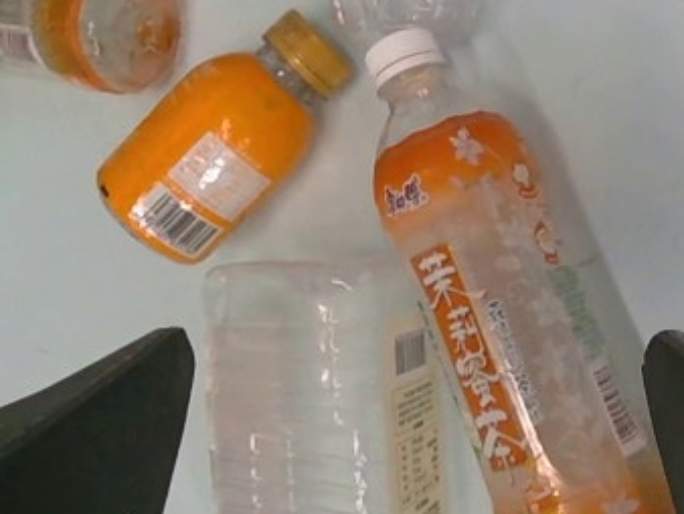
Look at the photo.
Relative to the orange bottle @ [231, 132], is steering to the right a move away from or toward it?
away from
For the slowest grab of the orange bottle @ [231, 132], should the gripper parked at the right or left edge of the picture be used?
right
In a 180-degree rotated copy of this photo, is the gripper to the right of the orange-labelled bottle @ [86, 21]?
no
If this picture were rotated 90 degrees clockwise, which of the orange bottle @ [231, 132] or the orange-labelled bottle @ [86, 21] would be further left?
the orange bottle
